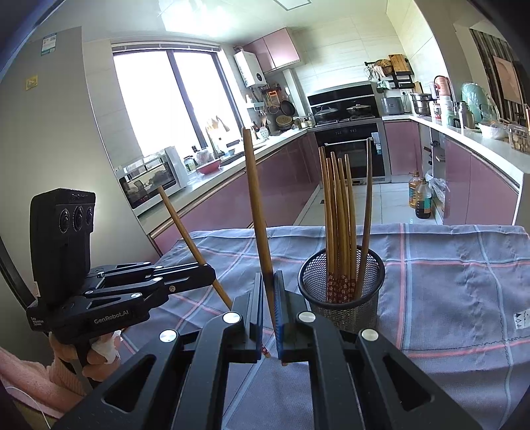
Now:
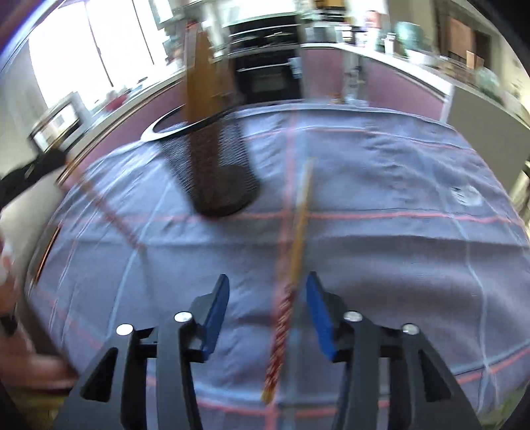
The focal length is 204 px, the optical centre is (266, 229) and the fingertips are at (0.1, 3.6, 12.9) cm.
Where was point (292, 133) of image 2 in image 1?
[401, 267]
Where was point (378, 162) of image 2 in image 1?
[465, 300]
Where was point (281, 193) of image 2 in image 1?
[394, 334]
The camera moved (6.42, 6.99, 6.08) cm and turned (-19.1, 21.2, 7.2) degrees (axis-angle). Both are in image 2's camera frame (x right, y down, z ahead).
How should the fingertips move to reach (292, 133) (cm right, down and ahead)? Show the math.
Same point in image 1: (401, 267)
Lens distortion: too large to triangulate
Depth by eye ≈ 25.4 cm
Right of the camera ≈ 3.5 cm
Down from the camera ≈ -13.0 cm
From the fingertips = (right, down, depth) - fingertips = (3.5, -13.0, 25.4) - (0.1, 3.6, 12.9) = (3.4, -16.6, 12.5) cm
Between the fingers? no
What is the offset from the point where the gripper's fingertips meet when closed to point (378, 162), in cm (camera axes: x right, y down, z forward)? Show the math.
Same point in image 1: (465, 300)
Lens distortion: too large to triangulate
Depth by eye ≈ 19.6 cm
Right of the camera ≈ 12.6 cm
Down from the camera ≈ -7.5 cm
From the fingertips = (right, down, depth) - fingertips = (12.6, -7.5, 19.6) - (0.1, 3.6, 12.9) = (12.5, -11.1, 6.7) cm
Between the fingers? no
